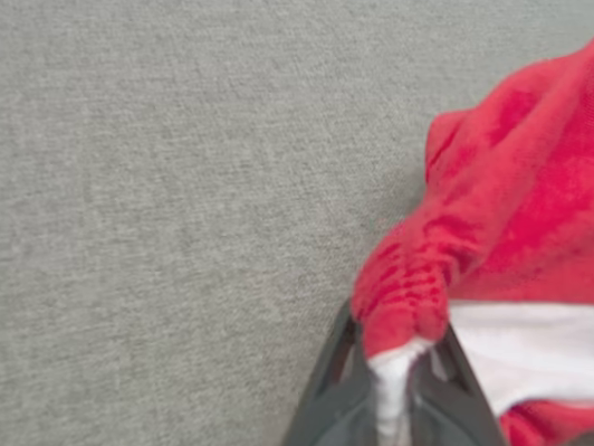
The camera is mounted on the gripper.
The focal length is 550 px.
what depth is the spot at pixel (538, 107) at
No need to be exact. 11 centimetres
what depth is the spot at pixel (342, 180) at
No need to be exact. 16 centimetres
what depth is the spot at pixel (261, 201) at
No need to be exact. 15 centimetres
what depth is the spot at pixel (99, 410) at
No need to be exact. 12 centimetres
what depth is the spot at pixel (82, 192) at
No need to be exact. 15 centimetres
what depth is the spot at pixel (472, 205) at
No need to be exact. 10 centimetres
